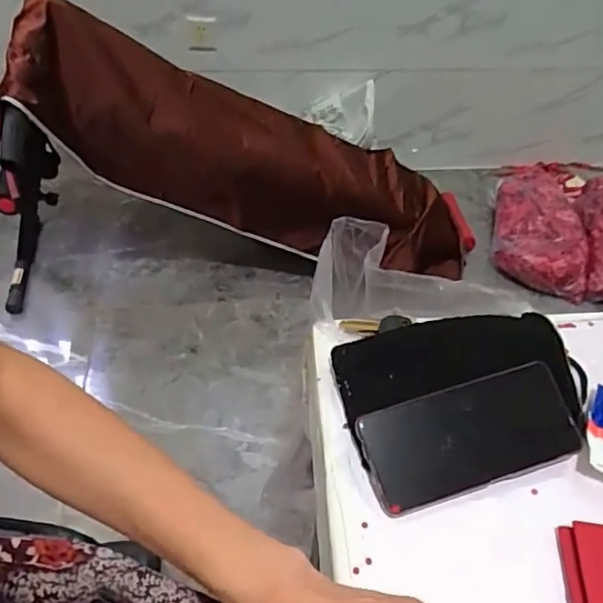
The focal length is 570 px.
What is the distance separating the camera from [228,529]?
1.048ft

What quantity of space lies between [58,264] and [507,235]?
4.514 ft

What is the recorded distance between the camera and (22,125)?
1375 mm

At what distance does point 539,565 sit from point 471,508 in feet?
0.189

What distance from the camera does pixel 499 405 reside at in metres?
0.440

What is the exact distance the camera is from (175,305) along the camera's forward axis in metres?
1.639

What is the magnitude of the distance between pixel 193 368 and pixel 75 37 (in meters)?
0.838

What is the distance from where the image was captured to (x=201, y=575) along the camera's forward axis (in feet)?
1.010

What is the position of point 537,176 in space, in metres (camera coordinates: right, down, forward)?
(0.774, -0.406, 1.860)

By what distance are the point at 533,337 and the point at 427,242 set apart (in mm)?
1298

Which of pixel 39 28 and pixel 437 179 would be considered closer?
pixel 39 28

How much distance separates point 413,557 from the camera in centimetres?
40.0

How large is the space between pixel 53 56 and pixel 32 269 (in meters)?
0.644

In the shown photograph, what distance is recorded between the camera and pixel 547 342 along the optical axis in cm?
46.9

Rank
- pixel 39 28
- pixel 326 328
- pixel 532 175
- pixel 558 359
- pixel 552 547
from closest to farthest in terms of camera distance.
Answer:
pixel 552 547 < pixel 558 359 < pixel 326 328 < pixel 39 28 < pixel 532 175

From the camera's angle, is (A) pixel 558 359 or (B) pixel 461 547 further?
(A) pixel 558 359

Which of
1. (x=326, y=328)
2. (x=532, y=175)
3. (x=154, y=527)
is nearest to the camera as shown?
(x=154, y=527)

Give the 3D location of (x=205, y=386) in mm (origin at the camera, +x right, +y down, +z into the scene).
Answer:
(-257, 229, 1499)

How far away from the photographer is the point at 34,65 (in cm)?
131.1

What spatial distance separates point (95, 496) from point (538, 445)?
31.9cm

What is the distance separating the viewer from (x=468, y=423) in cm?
43.5

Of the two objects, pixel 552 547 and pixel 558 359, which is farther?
pixel 558 359

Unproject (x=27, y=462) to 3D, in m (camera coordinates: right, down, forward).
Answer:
(-0.161, 0.095, 0.330)
